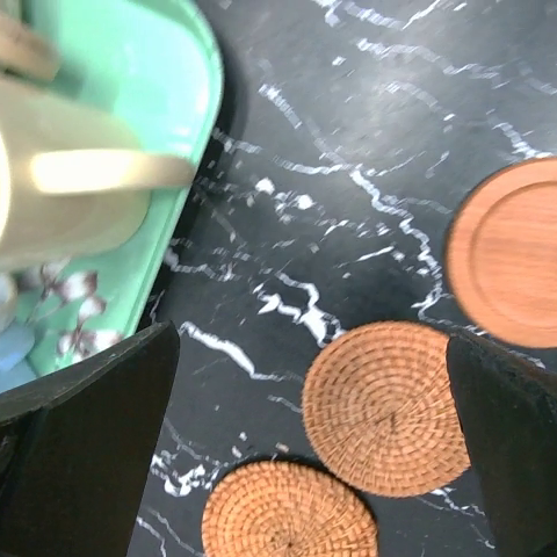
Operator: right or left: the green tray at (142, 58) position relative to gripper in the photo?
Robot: left
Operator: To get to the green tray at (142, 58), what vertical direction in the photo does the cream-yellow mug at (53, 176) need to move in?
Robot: up
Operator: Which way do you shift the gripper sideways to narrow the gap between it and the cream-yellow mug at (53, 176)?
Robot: left
